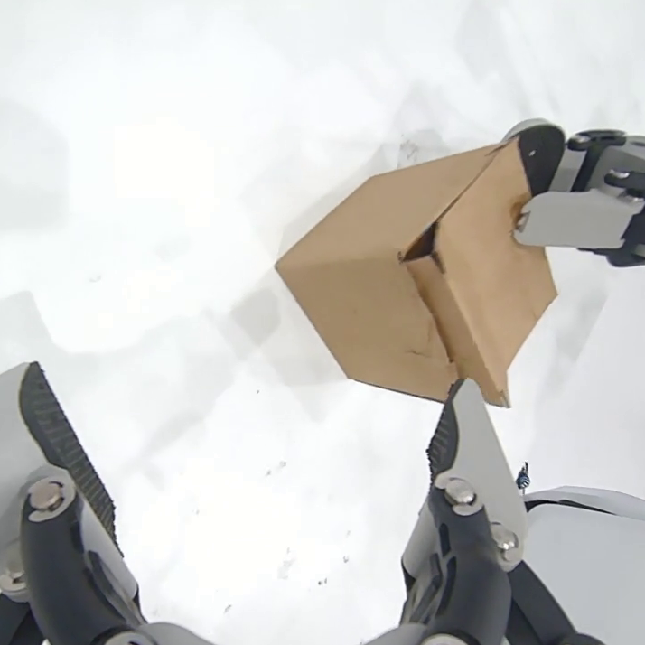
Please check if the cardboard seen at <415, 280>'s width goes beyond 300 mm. No.
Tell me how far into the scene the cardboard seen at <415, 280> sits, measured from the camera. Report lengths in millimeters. 160 mm.
